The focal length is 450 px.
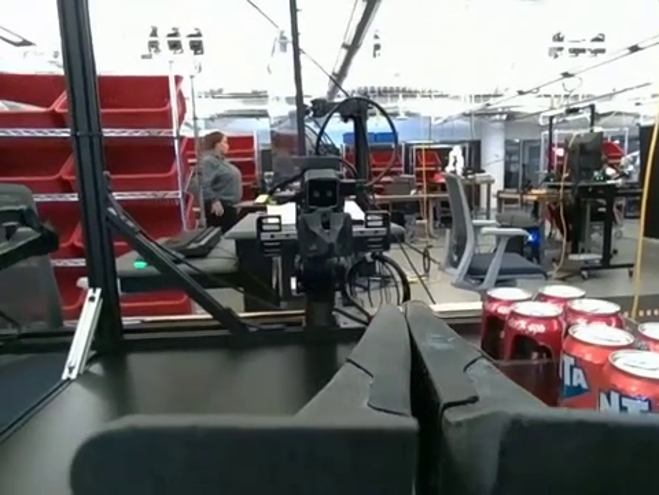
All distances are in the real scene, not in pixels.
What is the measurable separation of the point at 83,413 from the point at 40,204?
2192 mm

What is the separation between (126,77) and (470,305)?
88.82 inches

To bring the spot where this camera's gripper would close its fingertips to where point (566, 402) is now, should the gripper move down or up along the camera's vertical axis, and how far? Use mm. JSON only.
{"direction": "down", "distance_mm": 127}

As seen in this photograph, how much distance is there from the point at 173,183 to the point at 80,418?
6.636 feet

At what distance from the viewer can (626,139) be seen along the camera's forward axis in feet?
16.385

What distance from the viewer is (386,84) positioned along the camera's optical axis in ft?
16.414

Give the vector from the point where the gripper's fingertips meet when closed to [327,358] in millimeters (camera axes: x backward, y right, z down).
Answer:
(-600, -19, 156)

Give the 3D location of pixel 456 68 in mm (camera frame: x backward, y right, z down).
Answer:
(-4907, 1416, -1994)

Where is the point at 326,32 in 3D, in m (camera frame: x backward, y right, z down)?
(-4.437, -0.030, -2.129)

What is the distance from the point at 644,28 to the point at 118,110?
5.349m

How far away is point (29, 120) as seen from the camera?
2302 mm

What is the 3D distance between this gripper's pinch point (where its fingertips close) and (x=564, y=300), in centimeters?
49.2

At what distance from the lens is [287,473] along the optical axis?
0.036 meters

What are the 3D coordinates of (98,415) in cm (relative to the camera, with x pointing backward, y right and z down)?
(-55.4, -28.2, 20.6)

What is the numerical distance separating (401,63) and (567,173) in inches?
85.25

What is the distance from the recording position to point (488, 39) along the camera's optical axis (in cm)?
482.3

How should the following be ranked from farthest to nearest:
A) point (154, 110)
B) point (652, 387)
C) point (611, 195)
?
point (611, 195) > point (154, 110) > point (652, 387)

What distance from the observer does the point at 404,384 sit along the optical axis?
68 mm

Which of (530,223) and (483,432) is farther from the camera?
(530,223)

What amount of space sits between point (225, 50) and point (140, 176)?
2470 mm

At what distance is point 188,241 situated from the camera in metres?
1.318

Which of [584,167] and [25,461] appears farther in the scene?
[584,167]

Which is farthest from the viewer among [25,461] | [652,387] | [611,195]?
[611,195]

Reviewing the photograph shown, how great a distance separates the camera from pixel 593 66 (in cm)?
475.5

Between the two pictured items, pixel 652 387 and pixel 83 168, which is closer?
pixel 652 387

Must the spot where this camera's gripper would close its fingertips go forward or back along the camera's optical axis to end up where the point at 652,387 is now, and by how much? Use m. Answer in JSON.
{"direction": "forward", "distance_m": 0.205}

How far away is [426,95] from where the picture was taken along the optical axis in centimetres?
504.8
